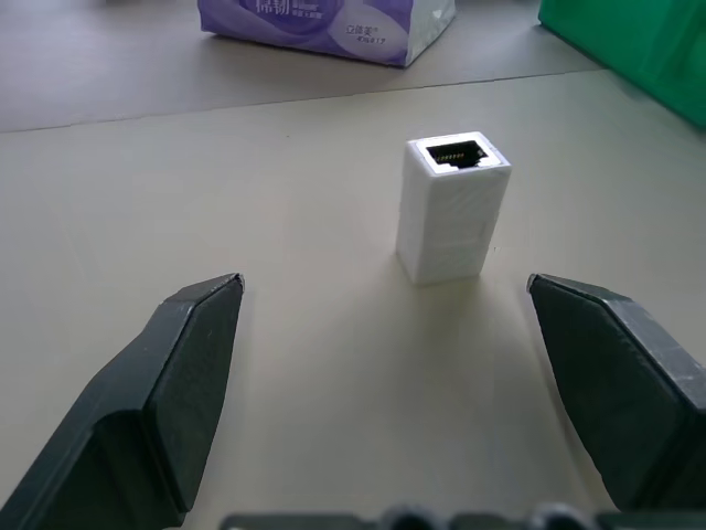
So how far away from us is point <353, 383> in this picture in inches? Tell me briefly.

Estimated at 3.9 inches.

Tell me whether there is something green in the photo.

Yes, there is.

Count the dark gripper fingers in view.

There are two dark gripper fingers.

Guess how far the white coupler at pixel <455, 205> is from the lens. Report lengths in inches. Tell me briefly.

Depth: 4.0 inches.

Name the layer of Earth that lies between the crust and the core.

The mantle

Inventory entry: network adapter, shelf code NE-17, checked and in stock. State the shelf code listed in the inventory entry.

NE-17

Tell me how far into the scene point <308, 289> sits, measured from the camera. Report lengths in inches. Tell me briefly.

Close to 4.7 inches.

I need the actual distance from the white coupler at pixel <455, 205> to point <267, 378>, not the on-screen one. Report lengths in inches. Tell me briefly.

About 2.3 inches.

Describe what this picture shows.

A small white block with a socket in its top stands on a pale surface between two dark gripper fingers, with a purple-and-white package and a green object behind it.

